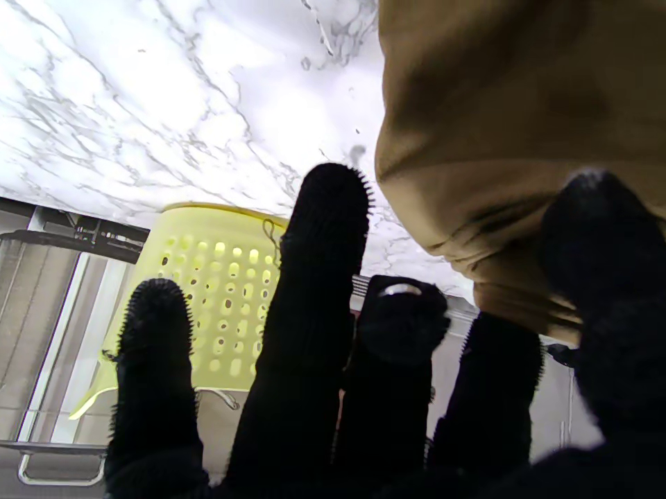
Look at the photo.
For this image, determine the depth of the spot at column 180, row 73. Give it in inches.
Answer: The z-distance from the camera to the spot at column 180, row 73 is 7.8 inches.
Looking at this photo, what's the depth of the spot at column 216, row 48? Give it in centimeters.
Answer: The depth of the spot at column 216, row 48 is 17.7 centimeters.
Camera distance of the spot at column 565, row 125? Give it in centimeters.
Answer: Looking through the camera, the spot at column 565, row 125 is about 11.3 centimeters away.
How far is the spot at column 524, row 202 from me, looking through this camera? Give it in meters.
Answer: Relative to the camera, the spot at column 524, row 202 sits at a depth of 0.114 meters.
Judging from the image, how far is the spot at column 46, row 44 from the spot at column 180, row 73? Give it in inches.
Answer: distance from the spot at column 46, row 44 to the spot at column 180, row 73 is roughly 2.4 inches
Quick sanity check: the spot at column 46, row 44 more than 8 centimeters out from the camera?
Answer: yes
